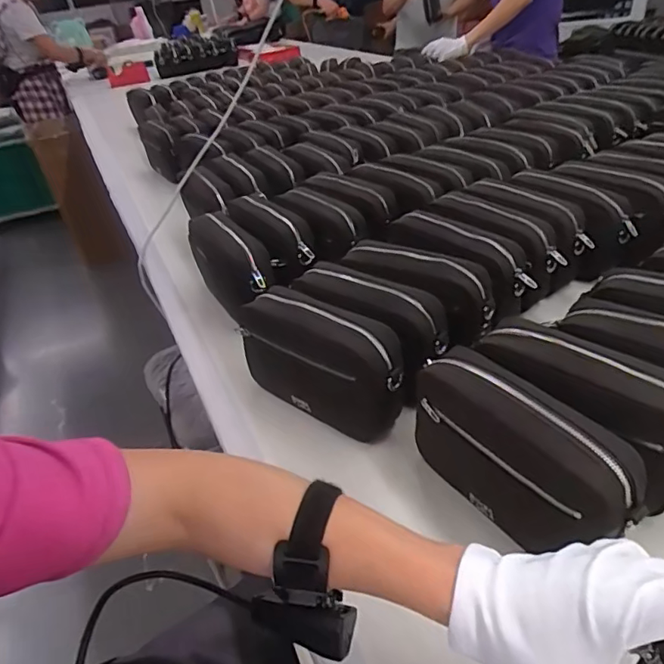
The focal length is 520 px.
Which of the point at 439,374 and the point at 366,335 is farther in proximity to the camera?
the point at 366,335

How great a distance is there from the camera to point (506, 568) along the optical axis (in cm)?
30.6

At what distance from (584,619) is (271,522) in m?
0.186

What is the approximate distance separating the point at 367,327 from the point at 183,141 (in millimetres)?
794

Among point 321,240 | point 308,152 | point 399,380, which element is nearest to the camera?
point 399,380

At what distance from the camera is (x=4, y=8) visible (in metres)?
1.959

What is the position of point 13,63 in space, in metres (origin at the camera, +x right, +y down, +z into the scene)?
(-1.271, -1.074, 2.087)

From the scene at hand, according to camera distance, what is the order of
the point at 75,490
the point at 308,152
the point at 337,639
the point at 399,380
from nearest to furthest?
the point at 75,490 < the point at 337,639 < the point at 399,380 < the point at 308,152

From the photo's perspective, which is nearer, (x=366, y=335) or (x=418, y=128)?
(x=366, y=335)

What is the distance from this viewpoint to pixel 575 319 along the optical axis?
50.8cm

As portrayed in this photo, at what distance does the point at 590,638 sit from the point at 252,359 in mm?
422

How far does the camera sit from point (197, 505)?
0.340 metres

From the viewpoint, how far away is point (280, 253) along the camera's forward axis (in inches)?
28.59

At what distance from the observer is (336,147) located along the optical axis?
3.113 ft

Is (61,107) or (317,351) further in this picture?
(61,107)

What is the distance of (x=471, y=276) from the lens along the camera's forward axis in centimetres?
57.3

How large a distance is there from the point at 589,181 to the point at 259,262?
0.486 meters

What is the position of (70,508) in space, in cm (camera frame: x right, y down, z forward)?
(-13.8, 9.3, 27.5)

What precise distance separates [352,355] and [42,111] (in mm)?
2386

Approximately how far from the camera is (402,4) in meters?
2.478

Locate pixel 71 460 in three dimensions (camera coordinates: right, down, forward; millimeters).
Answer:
(-143, 71, 288)

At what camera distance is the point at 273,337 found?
55.8 cm

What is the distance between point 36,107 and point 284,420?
2.330m
